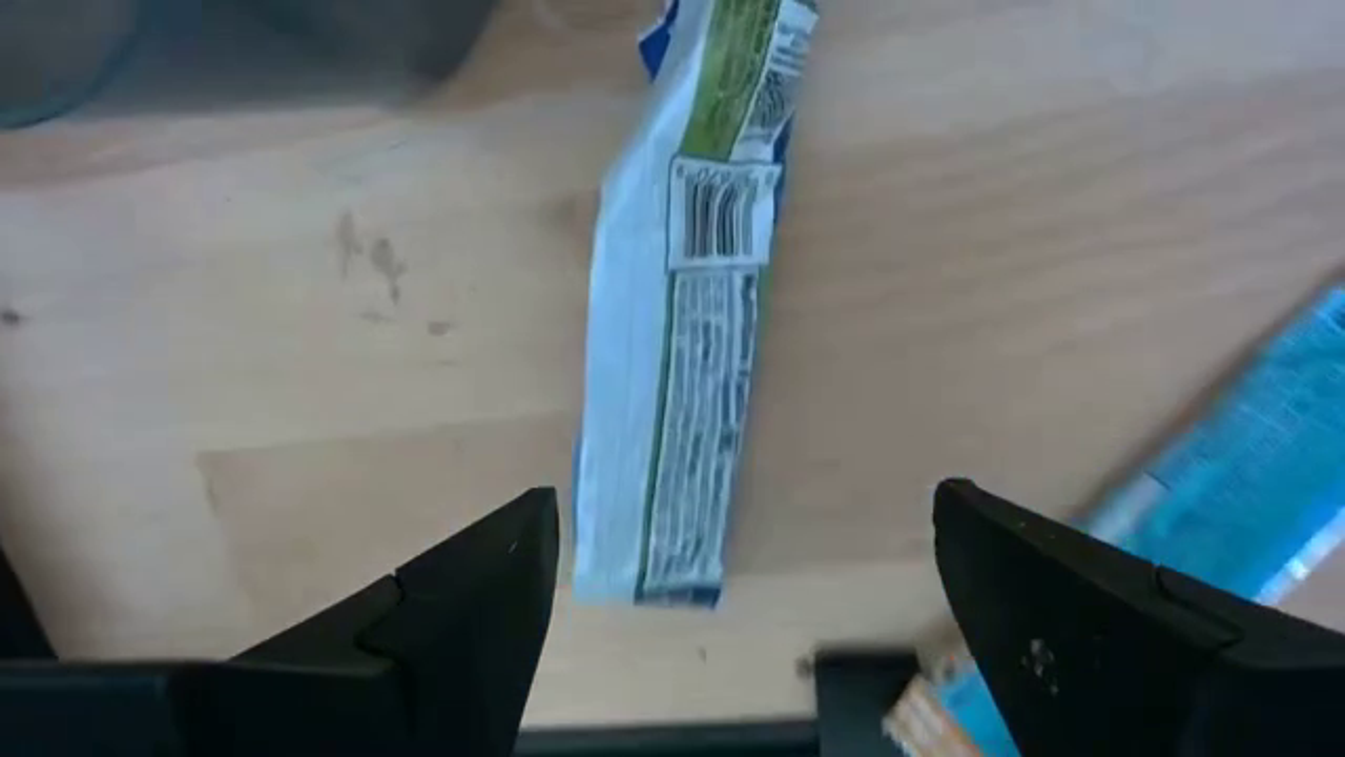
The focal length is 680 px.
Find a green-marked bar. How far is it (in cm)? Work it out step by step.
Pixel: (684, 379)
Edges: (589, 282), (761, 311)
Size in the image = √((761 − 589)² + (311 − 282)²) = 174 px
Real size ≈ 3.3 cm
Depth = focal length × real size / size in the image = 680 × 3.3 / 174 = 12.9 cm
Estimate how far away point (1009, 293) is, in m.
0.14
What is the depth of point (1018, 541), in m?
0.08
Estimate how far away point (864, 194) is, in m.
0.14
